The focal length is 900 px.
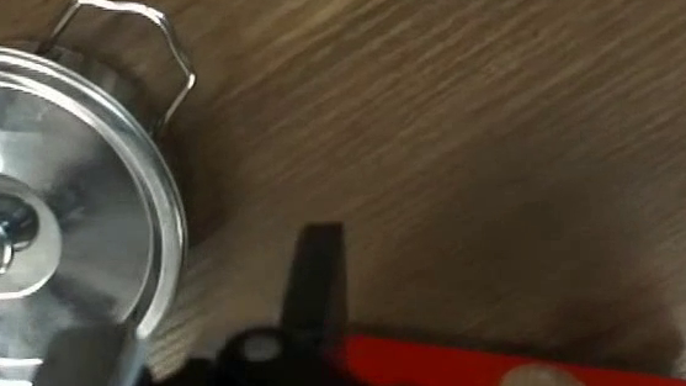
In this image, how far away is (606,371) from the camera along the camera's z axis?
268 millimetres

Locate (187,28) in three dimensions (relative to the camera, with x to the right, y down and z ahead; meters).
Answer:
(-0.043, -0.046, 0.258)

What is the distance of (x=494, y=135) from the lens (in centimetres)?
25.6

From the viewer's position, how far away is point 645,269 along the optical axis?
265mm

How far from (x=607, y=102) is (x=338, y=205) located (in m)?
0.085

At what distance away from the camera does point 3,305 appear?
262 millimetres

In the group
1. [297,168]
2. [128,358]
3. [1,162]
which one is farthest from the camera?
[297,168]

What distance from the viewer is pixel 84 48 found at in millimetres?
264

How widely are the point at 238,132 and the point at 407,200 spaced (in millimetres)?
53

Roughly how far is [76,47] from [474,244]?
12.8cm

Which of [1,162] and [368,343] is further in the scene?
[368,343]

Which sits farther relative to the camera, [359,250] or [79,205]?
[359,250]

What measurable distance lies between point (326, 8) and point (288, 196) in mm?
58

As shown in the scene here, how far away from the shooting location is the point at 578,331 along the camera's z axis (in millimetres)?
276

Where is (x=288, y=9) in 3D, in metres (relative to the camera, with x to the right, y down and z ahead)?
(-0.015, -0.051, 0.252)

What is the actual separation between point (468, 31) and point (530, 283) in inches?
3.15

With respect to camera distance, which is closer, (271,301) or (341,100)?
(341,100)

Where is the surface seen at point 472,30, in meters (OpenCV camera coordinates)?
(0.036, -0.045, 0.246)

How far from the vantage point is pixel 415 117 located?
0.846 feet

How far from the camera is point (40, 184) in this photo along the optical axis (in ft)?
0.811

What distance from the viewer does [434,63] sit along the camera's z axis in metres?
0.251

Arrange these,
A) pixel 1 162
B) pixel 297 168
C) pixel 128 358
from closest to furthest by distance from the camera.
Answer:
pixel 128 358, pixel 1 162, pixel 297 168

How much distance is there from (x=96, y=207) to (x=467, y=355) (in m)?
0.116
